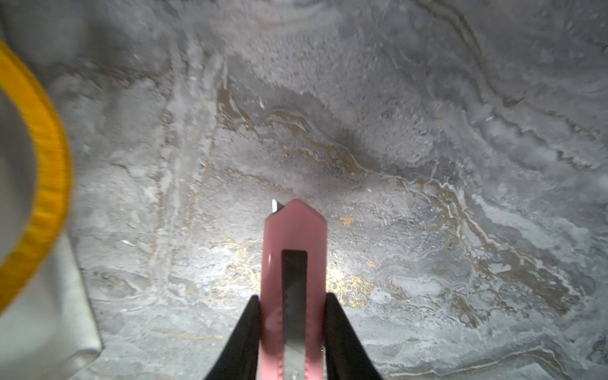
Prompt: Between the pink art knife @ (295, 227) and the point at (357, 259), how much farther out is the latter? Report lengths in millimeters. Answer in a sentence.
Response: In this image, the point at (357, 259) is behind the pink art knife @ (295, 227) by roughly 92 millimetres.

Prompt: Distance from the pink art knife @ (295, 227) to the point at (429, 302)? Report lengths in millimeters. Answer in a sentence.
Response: Measured in 3D, the distance from the point at (429, 302) to the pink art knife @ (295, 227) is 159 millimetres.

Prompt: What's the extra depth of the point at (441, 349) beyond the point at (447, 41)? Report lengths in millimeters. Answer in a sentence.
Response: The point at (441, 349) sits deeper in the scene than the point at (447, 41), by 27 millimetres.

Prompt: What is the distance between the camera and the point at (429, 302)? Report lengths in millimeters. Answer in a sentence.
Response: Measured from the camera, the point at (429, 302) is 170 millimetres away.

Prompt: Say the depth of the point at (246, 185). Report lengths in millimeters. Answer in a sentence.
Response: By my estimate, the point at (246, 185) is 168 millimetres from the camera.

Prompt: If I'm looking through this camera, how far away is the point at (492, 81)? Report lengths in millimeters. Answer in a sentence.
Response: Measured from the camera, the point at (492, 81) is 149 millimetres away.

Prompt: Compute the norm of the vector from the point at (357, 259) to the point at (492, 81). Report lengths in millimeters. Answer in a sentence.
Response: The point at (492, 81) lies at a distance from the point at (357, 259) of about 154 millimetres.

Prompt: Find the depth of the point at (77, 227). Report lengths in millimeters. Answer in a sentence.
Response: The image puts the point at (77, 227) at a depth of 182 millimetres.

